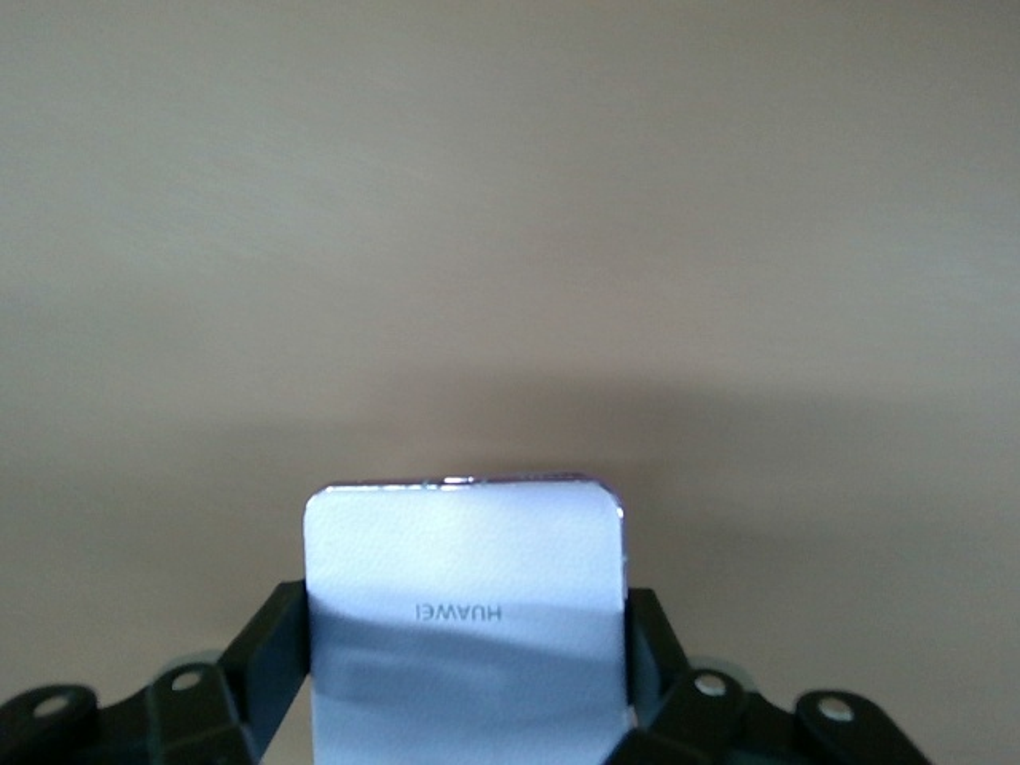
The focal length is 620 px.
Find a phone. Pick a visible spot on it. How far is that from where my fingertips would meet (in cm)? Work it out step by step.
Where the fingertips would meet: pixel (473, 609), depth ≈ 16.4 cm
Phone: pixel (466, 596), depth ≈ 13.8 cm
Ahead = object depth - fingertip depth = 13.8 - 16.4 = -2.6 cm
Right of the fingertips ≈ 0.0 cm
Down from the fingertips ≈ -1.2 cm
Distance = sqrt(ahead^2 + right^2 + down^2) = sqrt((-2.6)^2 + 0.0^2 + (-1.2)^2) = 2.9 cm
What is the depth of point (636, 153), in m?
0.24
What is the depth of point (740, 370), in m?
0.25
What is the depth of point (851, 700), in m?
0.10
